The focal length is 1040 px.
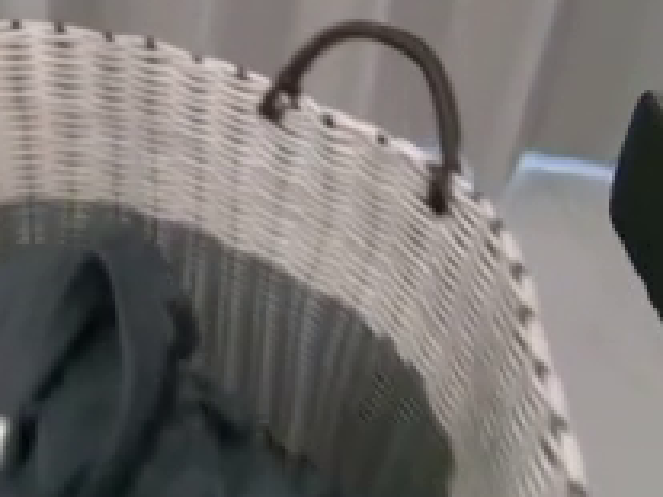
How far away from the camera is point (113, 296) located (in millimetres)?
378

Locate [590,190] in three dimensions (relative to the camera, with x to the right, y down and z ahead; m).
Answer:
(0.343, -0.083, 1.483)

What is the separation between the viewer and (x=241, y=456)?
41.5cm

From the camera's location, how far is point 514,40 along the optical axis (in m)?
1.31

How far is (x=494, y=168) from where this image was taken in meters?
1.43

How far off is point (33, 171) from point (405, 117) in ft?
2.24

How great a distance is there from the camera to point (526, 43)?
131.2 centimetres

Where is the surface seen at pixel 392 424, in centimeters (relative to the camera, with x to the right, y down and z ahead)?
(3.6, 11.5, 71.9)

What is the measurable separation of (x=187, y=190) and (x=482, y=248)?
0.25 metres

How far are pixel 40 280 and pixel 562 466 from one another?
242 millimetres

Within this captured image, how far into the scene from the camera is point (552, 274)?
1341mm

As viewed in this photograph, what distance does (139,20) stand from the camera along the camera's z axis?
1222mm

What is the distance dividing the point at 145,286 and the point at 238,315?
1.375 feet

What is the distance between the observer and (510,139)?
1.40 m

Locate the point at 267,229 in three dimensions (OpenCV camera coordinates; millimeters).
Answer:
(-49, -15, 745)

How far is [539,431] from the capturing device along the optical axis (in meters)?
0.51
